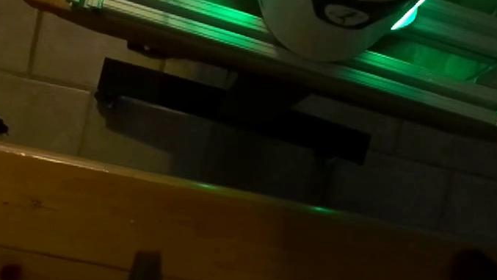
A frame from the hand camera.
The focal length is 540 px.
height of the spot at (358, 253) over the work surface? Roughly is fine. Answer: 0 centimetres
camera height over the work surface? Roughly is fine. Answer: 47 centimetres
